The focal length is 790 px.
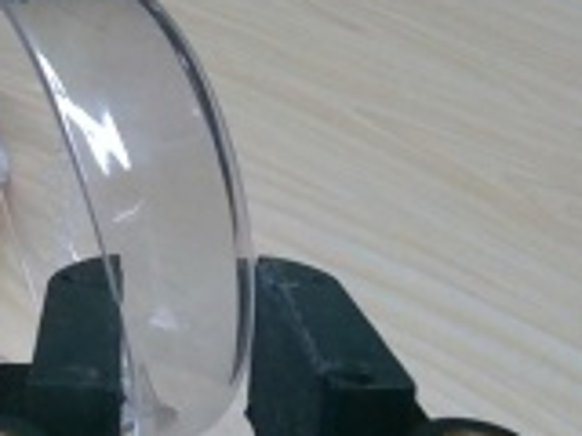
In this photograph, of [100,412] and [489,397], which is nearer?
[100,412]

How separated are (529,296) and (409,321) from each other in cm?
4.6

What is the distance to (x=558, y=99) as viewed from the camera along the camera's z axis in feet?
1.300

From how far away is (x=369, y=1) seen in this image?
0.451 m

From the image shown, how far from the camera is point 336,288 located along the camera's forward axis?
0.098 meters

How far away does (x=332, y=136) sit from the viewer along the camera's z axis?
14.56 inches

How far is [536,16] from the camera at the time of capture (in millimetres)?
445

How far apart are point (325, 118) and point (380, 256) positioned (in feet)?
0.284

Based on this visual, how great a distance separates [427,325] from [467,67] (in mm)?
162

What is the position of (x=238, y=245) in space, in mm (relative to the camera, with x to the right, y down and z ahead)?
(-7, 3, 98)

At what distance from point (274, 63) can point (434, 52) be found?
78 mm

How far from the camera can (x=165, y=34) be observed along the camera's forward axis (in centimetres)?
10.4

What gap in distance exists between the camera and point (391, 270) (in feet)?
1.037

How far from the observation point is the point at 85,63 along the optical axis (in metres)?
0.095

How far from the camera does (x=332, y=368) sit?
0.258 feet

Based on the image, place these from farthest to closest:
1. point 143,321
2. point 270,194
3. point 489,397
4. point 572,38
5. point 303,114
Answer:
point 572,38, point 303,114, point 270,194, point 489,397, point 143,321

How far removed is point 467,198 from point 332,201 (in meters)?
0.054

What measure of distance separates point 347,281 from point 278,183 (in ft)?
0.194

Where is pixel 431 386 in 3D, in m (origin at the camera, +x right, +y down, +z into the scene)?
(0.046, 0.058, 0.280)

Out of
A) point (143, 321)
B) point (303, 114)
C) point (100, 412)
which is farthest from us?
point (303, 114)

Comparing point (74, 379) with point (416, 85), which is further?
point (416, 85)

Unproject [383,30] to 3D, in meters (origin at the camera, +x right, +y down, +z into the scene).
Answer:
(0.044, -0.095, 0.432)

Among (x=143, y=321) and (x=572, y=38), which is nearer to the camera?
(x=143, y=321)
